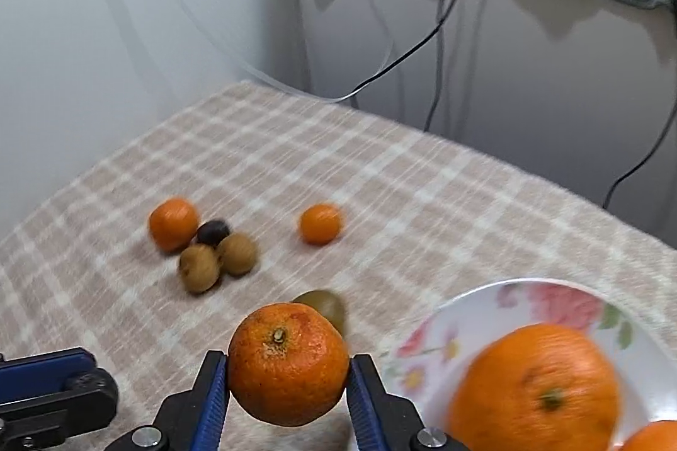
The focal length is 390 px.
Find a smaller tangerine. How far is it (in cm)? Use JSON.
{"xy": [320, 224], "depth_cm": 24.4}
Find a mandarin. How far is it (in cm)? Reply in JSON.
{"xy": [287, 363], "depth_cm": 10.5}
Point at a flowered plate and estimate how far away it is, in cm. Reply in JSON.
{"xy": [521, 302], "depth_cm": 16.6}
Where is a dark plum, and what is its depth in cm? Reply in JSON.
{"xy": [213, 231], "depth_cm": 25.4}
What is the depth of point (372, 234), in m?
0.251
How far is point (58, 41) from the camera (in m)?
0.290
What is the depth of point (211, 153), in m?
0.351
